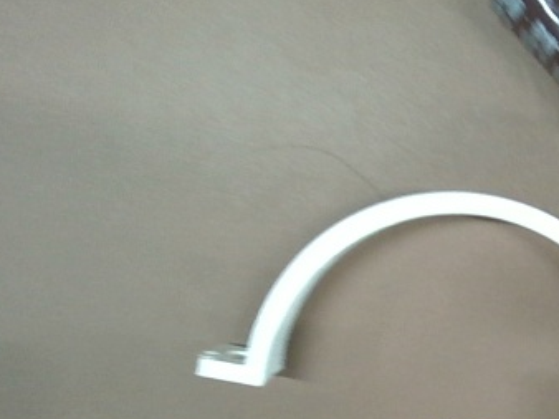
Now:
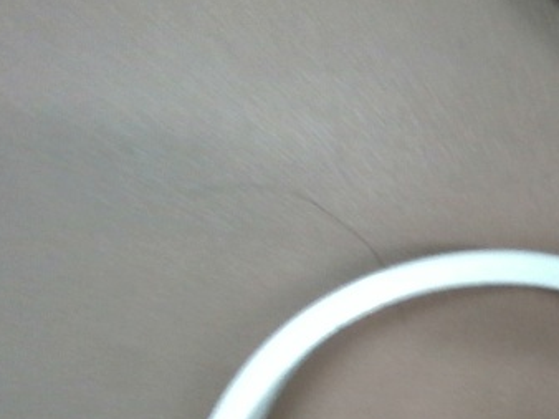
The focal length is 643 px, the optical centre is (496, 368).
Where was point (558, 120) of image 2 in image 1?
[506, 107]
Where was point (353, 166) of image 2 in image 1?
[367, 134]
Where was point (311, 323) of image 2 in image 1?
[336, 237]
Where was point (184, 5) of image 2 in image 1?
[257, 21]
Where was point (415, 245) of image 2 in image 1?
[408, 191]
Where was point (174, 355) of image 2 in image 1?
[239, 262]
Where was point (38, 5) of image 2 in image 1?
[161, 19]
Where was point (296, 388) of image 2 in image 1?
[323, 288]
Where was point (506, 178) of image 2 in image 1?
[471, 145]
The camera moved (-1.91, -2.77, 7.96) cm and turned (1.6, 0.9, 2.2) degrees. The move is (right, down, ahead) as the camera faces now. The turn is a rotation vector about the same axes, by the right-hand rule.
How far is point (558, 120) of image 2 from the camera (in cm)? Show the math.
In image 1: (506, 107)
Lens distortion: small
Corrected for the turn = (506, 107) rotated by (-1.6, -0.9, -2.2) degrees = (486, 128)
Disparity in x = 486 − 558 = -72 px
Pixels from centre = 486 − 496 = -10 px
Depth = (focal length × move right − pixels from centre × move ahead) ÷ disparity = (643 × (-1.91) − (-10) × 7.96) ÷ (-72) = (-1228.13 − (-79.6)) ÷ (-72) = -1148.53 ÷ (-72) = 16.0 cm
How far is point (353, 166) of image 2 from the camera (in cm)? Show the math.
In image 1: (367, 134)
Lens distortion: small
Corrected for the turn = (367, 134) rotated by (-1.6, -0.9, -2.2) degrees = (349, 159)
Disparity in y = 159 − 166 = -7 px, too small to triangulate
Depth by eye ≈ 16.7 cm
